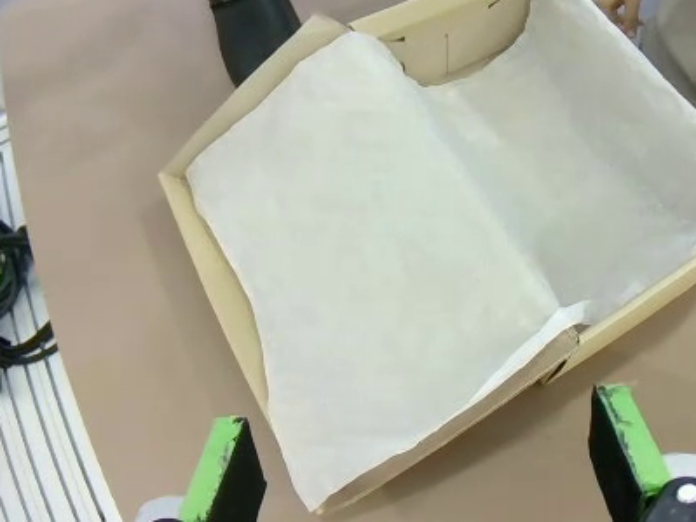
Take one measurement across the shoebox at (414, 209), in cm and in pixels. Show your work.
True size: about 41.9 cm
Edge pixels: (222, 327), (650, 66)
Apparent size = sqrt((650 - 222)^2 + (327 - 66)^2) = 501 px
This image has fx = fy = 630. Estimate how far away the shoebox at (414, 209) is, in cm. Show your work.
Depth = focal length * true size / apparent size = 630 * 41.9 / 501 = 52.7 cm
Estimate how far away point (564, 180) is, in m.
0.60
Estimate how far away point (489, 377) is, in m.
0.38
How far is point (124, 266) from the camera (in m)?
0.55
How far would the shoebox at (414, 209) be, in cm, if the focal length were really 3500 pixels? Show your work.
Depth = focal length * true size / apparent size = 3500 * 41.9 / 501 = 292.7 cm
